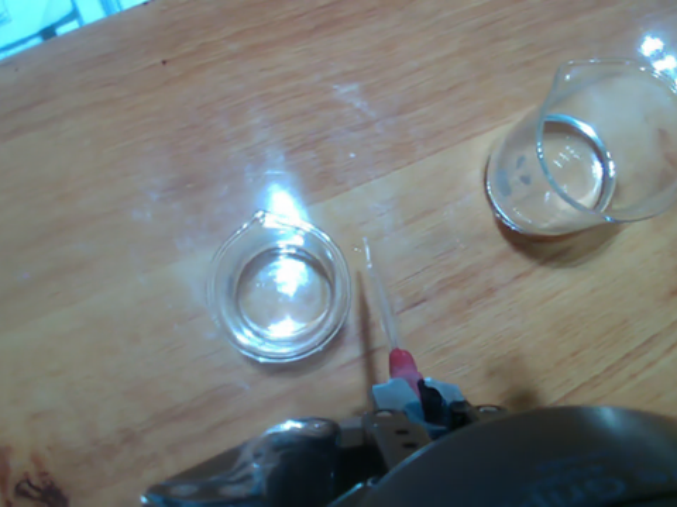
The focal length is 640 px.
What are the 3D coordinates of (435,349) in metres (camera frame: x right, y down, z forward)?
(0.060, 0.060, 0.403)

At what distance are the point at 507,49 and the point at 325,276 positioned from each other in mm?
190

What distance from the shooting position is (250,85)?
412mm

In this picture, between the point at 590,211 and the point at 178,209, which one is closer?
the point at 590,211

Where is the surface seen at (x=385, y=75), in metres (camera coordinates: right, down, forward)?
(0.030, -0.116, 0.418)

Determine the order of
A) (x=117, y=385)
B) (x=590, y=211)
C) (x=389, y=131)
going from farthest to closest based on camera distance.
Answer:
(x=389, y=131), (x=117, y=385), (x=590, y=211)

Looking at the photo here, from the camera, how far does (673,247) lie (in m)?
0.419

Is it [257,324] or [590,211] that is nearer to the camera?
[590,211]

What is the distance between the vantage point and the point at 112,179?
0.400 metres

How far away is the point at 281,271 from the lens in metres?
0.401

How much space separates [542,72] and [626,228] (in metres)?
0.114

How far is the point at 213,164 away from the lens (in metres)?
0.405

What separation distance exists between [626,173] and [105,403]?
1.133 feet

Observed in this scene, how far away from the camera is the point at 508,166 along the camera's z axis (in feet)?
1.208

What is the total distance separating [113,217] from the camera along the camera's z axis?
397 mm

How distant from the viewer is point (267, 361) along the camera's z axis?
0.395 m

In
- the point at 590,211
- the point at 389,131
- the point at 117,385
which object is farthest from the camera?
the point at 389,131

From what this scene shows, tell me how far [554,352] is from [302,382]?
15.8cm

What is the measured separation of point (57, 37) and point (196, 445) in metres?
0.276

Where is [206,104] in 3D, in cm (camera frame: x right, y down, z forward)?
(-8.5, -9.6, 40.9)

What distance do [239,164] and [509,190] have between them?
6.56 inches

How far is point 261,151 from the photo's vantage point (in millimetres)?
408
